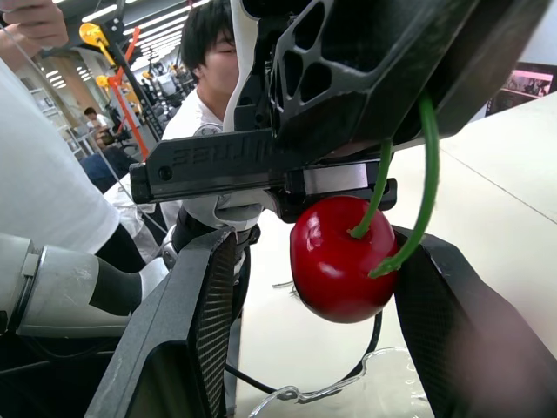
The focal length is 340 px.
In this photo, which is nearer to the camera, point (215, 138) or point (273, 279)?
point (215, 138)

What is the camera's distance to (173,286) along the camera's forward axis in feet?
0.210

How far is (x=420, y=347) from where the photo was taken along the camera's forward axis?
0.237 ft

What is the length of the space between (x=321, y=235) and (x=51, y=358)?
0.267 m

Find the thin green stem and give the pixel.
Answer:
[431,165]

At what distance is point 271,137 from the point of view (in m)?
0.100

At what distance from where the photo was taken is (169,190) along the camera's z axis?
0.102 m

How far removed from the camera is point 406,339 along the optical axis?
0.077 m

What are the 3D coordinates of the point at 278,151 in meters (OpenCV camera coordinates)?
(0.000, -0.017, 0.100)

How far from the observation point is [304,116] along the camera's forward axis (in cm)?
6.8

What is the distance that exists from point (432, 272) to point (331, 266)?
2.1 centimetres

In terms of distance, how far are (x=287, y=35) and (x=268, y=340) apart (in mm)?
371

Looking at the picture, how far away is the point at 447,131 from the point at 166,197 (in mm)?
78

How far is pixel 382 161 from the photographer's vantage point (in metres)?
0.069

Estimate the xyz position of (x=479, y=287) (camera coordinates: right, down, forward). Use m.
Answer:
(0.038, 0.014, 0.063)

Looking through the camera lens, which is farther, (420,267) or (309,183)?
(309,183)

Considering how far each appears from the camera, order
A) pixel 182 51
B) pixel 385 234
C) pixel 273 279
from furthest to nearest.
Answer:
pixel 182 51
pixel 273 279
pixel 385 234

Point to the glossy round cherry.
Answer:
(335, 257)

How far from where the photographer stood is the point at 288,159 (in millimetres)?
99
